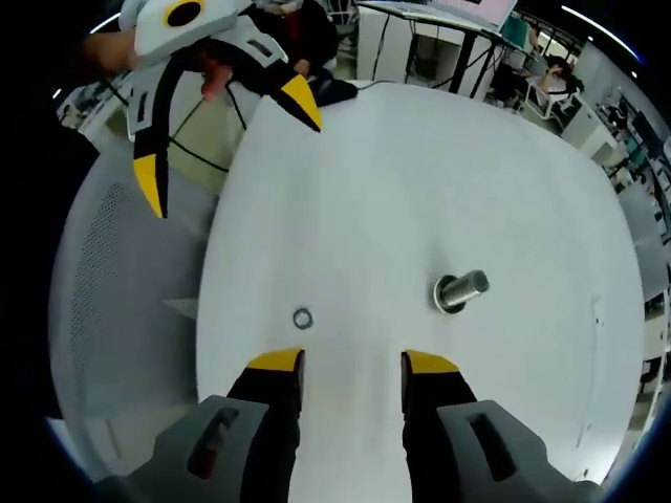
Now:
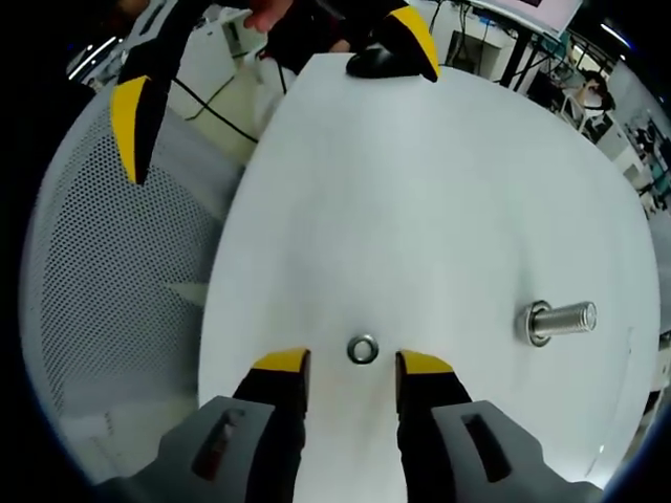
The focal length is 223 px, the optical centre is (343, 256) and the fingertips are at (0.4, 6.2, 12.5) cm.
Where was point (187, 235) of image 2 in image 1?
[178, 256]
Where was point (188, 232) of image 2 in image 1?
[179, 253]
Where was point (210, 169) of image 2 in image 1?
[192, 202]
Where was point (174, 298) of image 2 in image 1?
[170, 311]
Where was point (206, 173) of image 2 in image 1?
[189, 206]
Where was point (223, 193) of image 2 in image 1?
[203, 219]
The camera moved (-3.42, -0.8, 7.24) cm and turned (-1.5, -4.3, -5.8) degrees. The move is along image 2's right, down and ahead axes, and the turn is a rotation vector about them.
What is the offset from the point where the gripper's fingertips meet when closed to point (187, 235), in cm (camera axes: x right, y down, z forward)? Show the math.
Match in image 1: (178, 256)
Lens distortion: too large to triangulate
Depth ~ 14.2 cm
Right of the camera ~ -12.1 cm
Down from the camera ~ -1.7 cm
Offset = (right, down, depth) - fingertips = (-12.1, -1.7, 14.2) - (0.4, 6.2, 12.5) = (-12.5, -7.9, 1.7) cm
If I closed now, would that point be between the fingertips? no
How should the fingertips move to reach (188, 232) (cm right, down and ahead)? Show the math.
Match in image 1: (179, 253)
Lens distortion: too large to triangulate
Depth ~ 14.3 cm
Right of the camera ~ -12.1 cm
Down from the camera ~ -1.9 cm
Offset = (right, down, depth) - fingertips = (-12.1, -1.9, 14.3) - (0.4, 6.2, 12.5) = (-12.5, -8.1, 1.8) cm
If I closed now, would that point be between the fingertips? no
